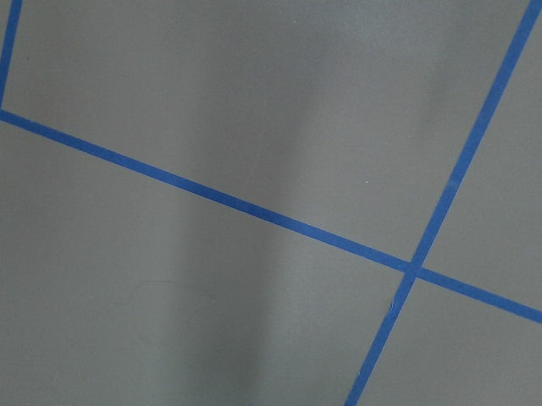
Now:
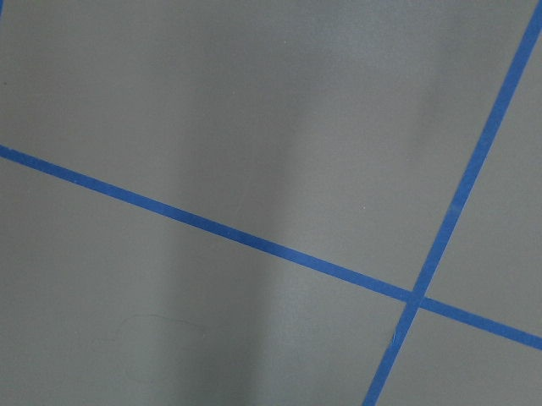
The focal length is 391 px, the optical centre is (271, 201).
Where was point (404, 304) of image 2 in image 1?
[402, 273]
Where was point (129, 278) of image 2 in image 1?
[144, 246]
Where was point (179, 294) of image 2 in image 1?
[190, 262]
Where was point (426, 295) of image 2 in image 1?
[423, 266]
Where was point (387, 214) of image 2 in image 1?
[388, 188]
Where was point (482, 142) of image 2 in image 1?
[480, 120]
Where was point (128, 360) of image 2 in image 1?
[141, 324]
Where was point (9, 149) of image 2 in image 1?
[31, 122]
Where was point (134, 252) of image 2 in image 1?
[148, 221]
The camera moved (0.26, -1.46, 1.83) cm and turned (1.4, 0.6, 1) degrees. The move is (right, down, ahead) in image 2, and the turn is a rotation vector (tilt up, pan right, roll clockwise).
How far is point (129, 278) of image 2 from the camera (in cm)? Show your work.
Same point in image 1: (144, 246)
Lens distortion: small
With the camera's turn undone = (144, 246) rotated by (-1.4, -0.6, -1) degrees = (140, 258)
Disparity in y = 258 - 278 = -20 px
Pixels from centre = 258 - 201 = 57 px
Depth = (focal length · move down - pixels from centre · move ahead) / disparity = (391 · (-1.46) - 57 · 1.83) / (-20) = (-570.86 - 104.31) / (-20) = -675.17 / (-20) = 33.8 cm
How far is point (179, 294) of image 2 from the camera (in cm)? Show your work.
Same point in image 1: (190, 262)
Lens distortion: small
With the camera's turn undone = (190, 262) rotated by (-1.4, -0.6, -1) degrees = (187, 273)
Disparity in y = 273 - 294 = -21 px
Pixels from centre = 273 - 201 = 72 px
Depth = (focal length · move down - pixels from centre · move ahead) / disparity = (391 · (-1.46) - 72 · 1.83) / (-21) = (-570.86 - 131.76) / (-21) = -702.62 / (-21) = 33.5 cm
